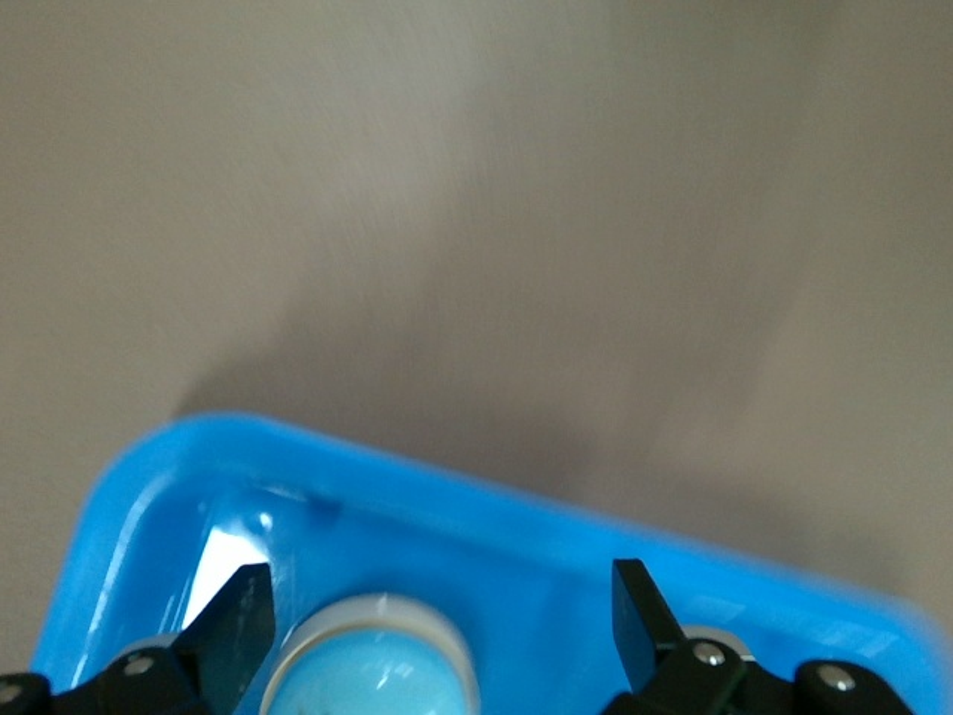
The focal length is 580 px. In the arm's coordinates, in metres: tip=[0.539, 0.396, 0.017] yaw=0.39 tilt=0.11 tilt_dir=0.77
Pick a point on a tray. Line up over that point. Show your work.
Tray: pixel (492, 514)
Spot straight below the gripper: (438, 540)
Error right in the picture ≈ 0.014 m
Error up in the picture ≈ 0.017 m
Picture right, in the arm's axes = (cos(yaw), sin(yaw)) = (cos(0.39), sin(0.39)) = (0.925, 0.380)
Picture up, in the arm's axes = (-sin(yaw), cos(yaw)) = (-0.380, 0.925)
Move = error right × picture right + error up × picture up = 0.014 × (0.925, 0.380) + 0.017 × (-0.380, 0.925) = (0.006, 0.021) m
New position = tip + move = (0.539, 0.396) + (0.006, 0.021) = (0.545, 0.417) m
Distance to move = √(0.006² + 0.021²) = 0.022 m
Lined up before the move (within 0.02 m)? 0.022 ≥ 0.02, so no
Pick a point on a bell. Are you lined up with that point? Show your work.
Bell: pixel (374, 674)
Spot straight below the gripper: (438, 540)
Error right in the picture ≈ -0.019 m
Error up in the picture ≈ -0.025 m
Picture right, in the arm's axes = (cos(yaw), sin(yaw)) = (cos(0.39), sin(0.39)) = (0.925, 0.380)
Picture up, in the arm's axes = (-sin(yaw), cos(yaw)) = (-0.380, 0.925)
Move = error right × picture right + error up × picture up = -0.019 × (0.925, 0.380) + (-0.025) × (-0.380, 0.925) = (-0.008, -0.030) m
New position = tip + move = (0.539, 0.396) + (-0.008, -0.030) = (0.531, 0.366) m
Distance to move = √((-0.008)² + (-0.030)²) = 0.031 m
Lined up (within 0.02 m)? 0.031 ≥ 0.02, so no
